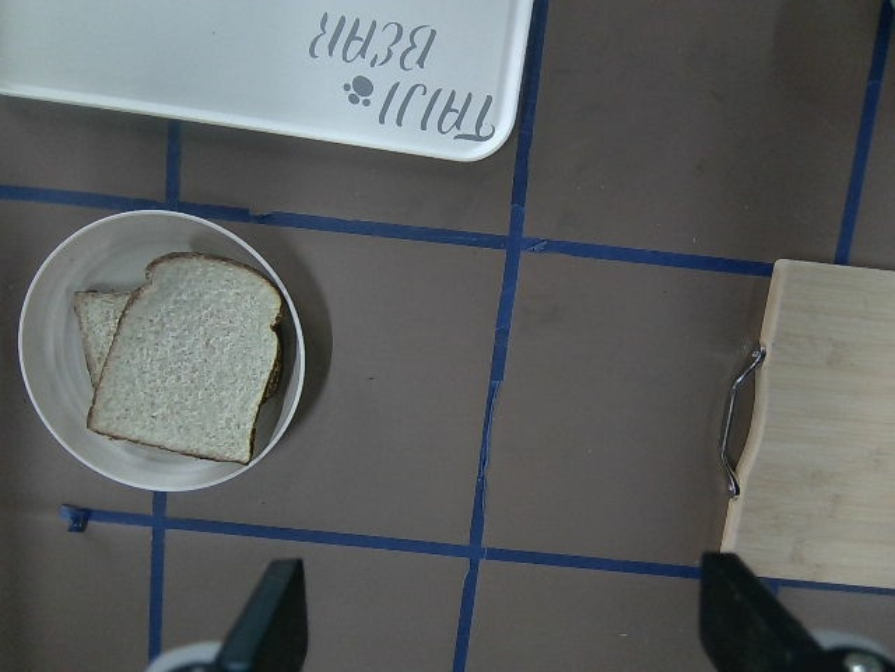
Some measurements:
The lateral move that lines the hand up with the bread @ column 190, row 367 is 18.4 cm to the left.
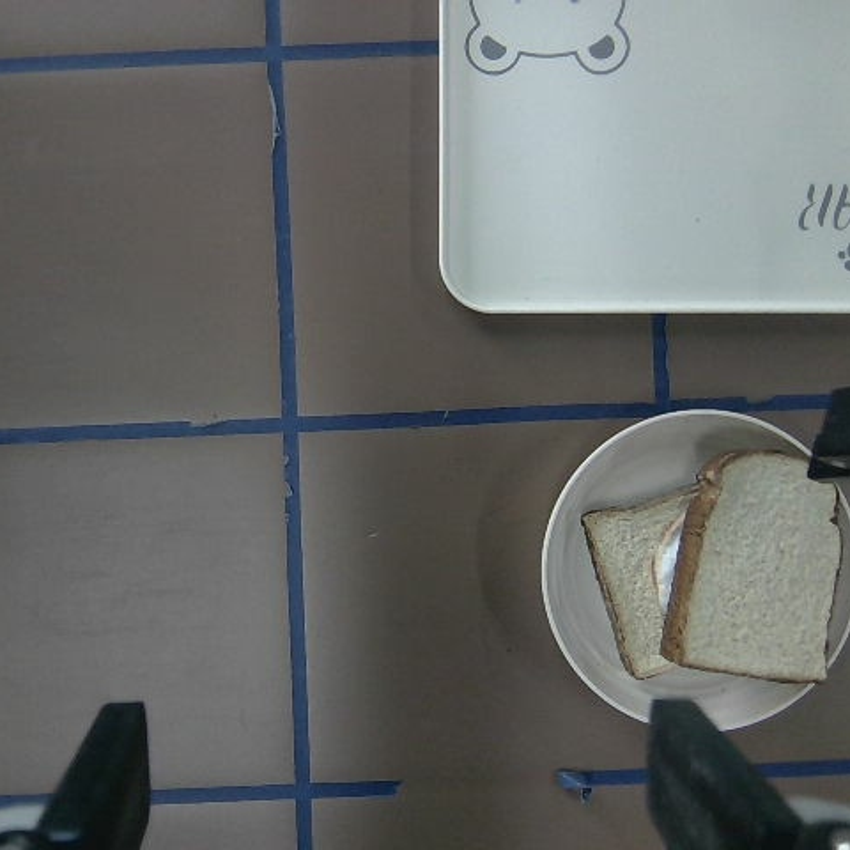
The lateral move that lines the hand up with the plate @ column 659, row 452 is 19.5 cm to the right.
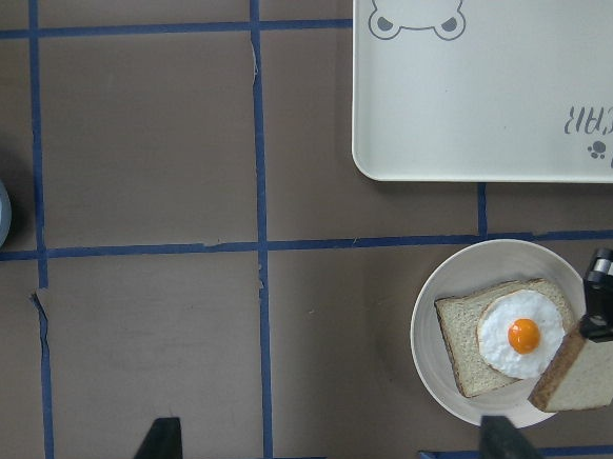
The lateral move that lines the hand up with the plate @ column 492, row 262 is 20.3 cm to the right.
